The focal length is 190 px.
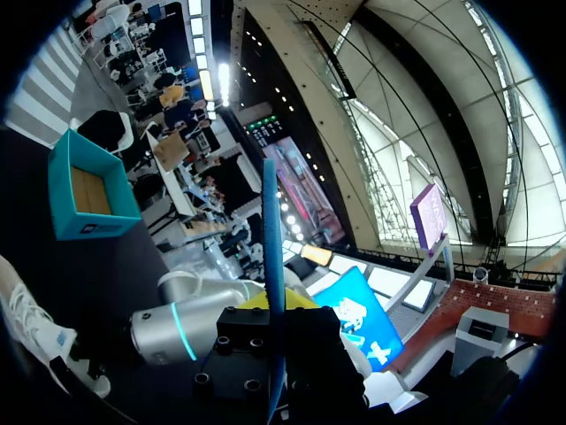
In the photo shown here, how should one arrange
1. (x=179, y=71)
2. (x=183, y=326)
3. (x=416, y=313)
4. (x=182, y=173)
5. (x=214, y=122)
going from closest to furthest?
(x=183, y=326) < (x=416, y=313) < (x=182, y=173) < (x=179, y=71) < (x=214, y=122)

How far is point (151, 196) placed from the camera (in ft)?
7.246

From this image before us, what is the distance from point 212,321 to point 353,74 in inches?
278.12

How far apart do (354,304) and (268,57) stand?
783.7 centimetres

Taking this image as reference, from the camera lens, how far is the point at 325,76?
5317mm

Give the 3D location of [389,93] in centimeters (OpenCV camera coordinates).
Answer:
(325.8, -372.1, 402.0)

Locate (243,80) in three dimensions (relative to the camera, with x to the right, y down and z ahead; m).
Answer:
(-1.443, -5.228, 5.657)

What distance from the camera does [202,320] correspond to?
8.15 inches

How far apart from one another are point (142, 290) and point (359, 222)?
262.68 inches

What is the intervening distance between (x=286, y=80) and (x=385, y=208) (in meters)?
5.809

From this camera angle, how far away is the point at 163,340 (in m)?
0.167

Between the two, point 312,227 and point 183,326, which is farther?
point 312,227

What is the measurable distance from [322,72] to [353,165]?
12.232 feet

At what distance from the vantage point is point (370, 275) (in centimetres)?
351.8

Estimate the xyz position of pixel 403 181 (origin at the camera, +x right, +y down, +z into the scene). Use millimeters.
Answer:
(4009, -1149, 5121)

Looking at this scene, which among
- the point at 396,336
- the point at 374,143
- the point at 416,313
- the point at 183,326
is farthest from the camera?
the point at 374,143

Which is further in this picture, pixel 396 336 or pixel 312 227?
pixel 312 227

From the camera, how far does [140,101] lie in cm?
290.6

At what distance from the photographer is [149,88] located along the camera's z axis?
2.934 m

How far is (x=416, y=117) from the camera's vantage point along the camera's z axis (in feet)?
13.086

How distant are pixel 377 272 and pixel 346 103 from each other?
5.626 m

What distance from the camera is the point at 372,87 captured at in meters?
4.381

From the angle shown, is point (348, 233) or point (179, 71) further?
point (348, 233)
